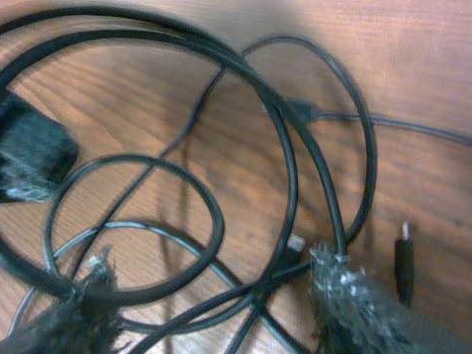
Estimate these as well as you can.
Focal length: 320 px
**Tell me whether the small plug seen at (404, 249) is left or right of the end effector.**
right

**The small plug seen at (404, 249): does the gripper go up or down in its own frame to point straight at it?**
down

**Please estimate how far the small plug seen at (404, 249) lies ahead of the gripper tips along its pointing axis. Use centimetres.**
approximately 5.5 cm

